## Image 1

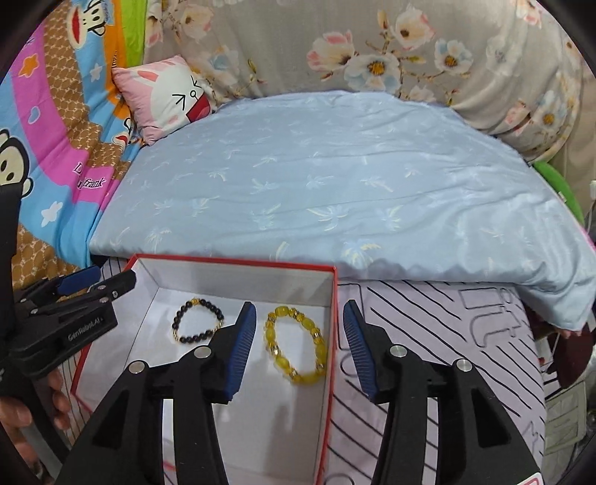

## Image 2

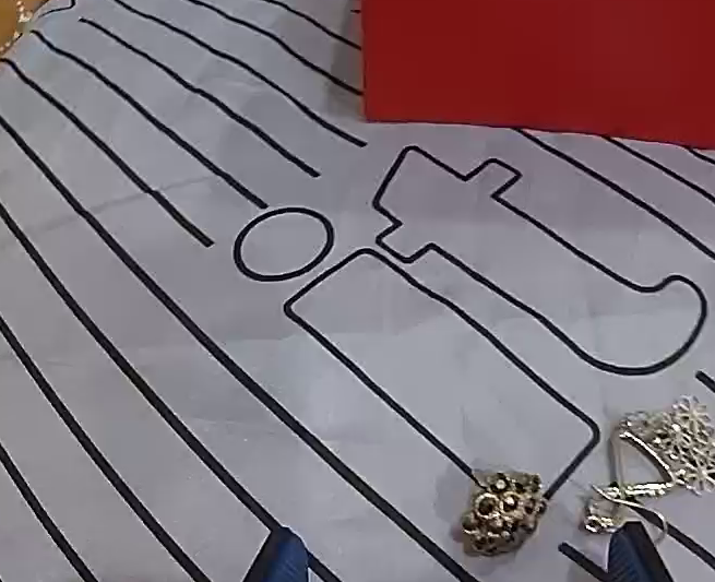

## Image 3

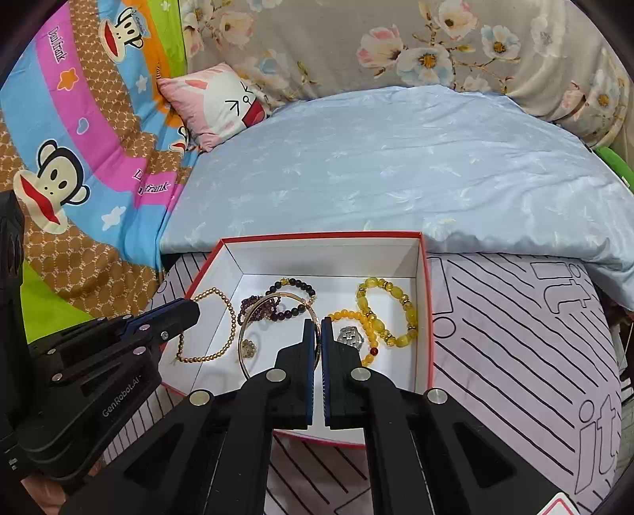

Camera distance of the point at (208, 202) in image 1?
31.8 cm.

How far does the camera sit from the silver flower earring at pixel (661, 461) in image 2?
13.3 cm.

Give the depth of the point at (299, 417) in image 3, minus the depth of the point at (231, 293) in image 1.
-17.5 cm.

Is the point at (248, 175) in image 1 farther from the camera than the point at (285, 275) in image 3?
Yes.

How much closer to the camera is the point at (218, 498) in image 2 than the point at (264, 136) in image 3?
49.7 cm.

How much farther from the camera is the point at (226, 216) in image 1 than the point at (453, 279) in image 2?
13.0 cm.

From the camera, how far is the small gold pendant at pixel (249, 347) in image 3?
23.6 cm.

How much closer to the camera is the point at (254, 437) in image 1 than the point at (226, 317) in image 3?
13.1 cm.

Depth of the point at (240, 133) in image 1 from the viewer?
52.5 cm.

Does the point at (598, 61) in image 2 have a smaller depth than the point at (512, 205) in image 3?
Yes.

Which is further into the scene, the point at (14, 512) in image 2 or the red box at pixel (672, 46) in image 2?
The red box at pixel (672, 46) in image 2.

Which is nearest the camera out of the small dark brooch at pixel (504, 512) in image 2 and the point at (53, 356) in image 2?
The small dark brooch at pixel (504, 512) in image 2.

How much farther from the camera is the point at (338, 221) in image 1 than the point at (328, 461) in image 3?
11.9 cm.

